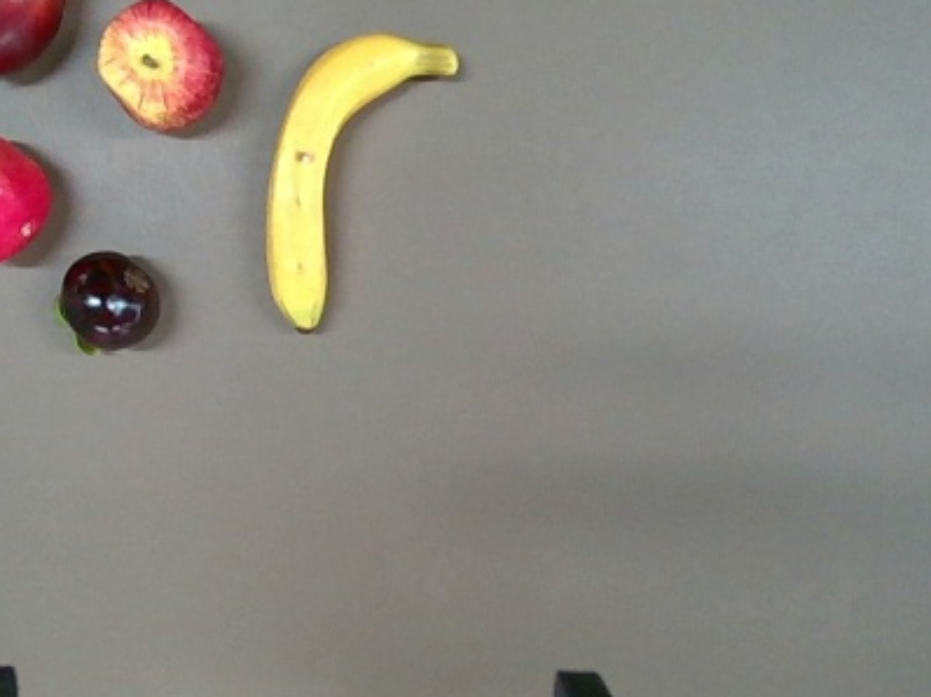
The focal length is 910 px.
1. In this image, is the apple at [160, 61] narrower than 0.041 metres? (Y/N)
N
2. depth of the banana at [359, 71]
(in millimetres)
532 millimetres
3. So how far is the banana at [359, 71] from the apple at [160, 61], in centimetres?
11.5 centimetres
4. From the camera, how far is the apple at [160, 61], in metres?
0.507 metres
